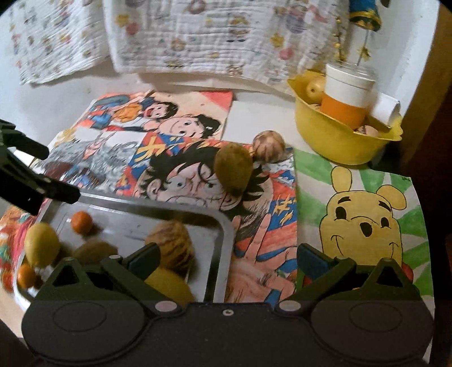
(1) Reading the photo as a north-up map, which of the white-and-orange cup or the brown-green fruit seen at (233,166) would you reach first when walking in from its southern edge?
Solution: The brown-green fruit
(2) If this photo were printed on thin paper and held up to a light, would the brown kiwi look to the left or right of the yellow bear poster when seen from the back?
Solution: Right
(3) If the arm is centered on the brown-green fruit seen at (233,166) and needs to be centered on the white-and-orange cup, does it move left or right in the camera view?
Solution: Right
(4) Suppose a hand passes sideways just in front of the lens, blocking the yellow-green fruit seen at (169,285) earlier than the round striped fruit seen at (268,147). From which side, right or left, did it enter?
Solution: Left
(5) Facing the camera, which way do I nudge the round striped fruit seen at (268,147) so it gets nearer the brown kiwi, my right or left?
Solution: Right
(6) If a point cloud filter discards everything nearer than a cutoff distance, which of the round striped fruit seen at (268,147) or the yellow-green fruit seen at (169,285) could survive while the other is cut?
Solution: The round striped fruit
